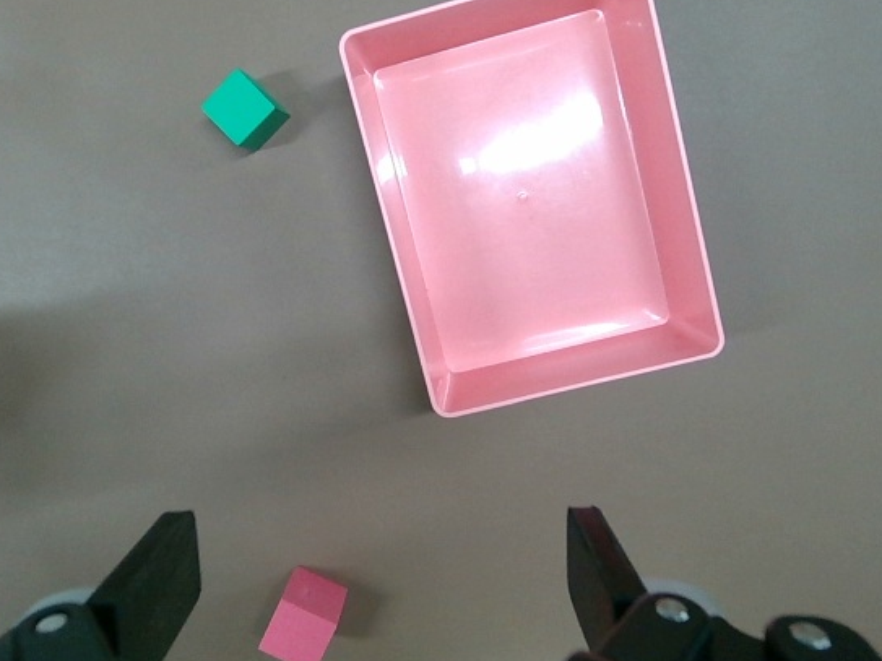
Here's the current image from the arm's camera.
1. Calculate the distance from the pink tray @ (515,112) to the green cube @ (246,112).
~24.3 cm
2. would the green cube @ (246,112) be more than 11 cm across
no
